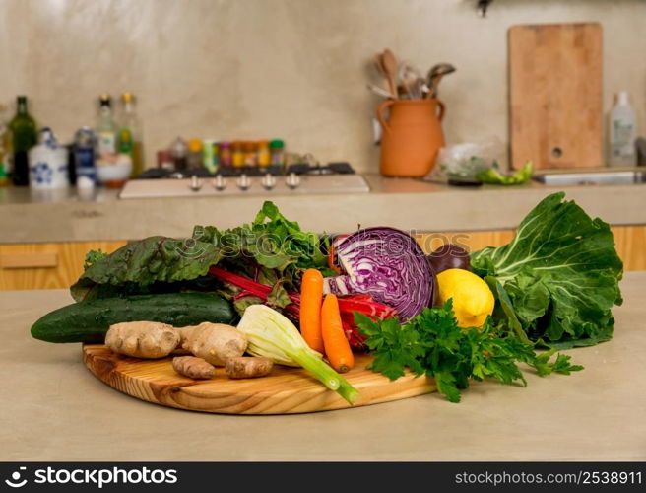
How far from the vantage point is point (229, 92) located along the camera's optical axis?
3430mm

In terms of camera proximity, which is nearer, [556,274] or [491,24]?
[556,274]

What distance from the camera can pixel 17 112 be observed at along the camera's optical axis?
11.1 feet

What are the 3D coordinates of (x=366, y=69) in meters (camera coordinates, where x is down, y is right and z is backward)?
(-0.66, 0.16, -3.42)

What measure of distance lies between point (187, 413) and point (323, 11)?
255 cm

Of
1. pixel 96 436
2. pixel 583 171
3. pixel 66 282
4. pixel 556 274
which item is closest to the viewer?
pixel 96 436

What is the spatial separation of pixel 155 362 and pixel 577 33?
2639 millimetres

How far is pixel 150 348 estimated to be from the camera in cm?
117

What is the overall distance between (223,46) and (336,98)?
1.51 feet

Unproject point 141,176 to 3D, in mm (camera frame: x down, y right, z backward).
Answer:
(-242, -624, -3152)

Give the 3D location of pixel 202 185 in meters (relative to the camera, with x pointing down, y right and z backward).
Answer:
(-0.20, -0.39, -2.96)

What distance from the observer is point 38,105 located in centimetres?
341

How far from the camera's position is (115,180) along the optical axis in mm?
3242

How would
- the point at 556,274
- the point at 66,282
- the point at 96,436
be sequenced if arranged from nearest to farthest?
the point at 96,436 < the point at 556,274 < the point at 66,282

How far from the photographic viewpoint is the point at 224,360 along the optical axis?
1133 millimetres

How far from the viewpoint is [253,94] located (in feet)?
11.3

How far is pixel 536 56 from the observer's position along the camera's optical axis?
11.1 feet

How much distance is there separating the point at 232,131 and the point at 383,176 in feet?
1.96

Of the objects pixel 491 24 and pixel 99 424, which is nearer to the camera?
pixel 99 424

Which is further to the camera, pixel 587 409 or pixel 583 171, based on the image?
pixel 583 171

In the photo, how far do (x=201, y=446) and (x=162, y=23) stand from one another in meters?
2.67

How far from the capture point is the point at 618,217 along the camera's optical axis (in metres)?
2.85
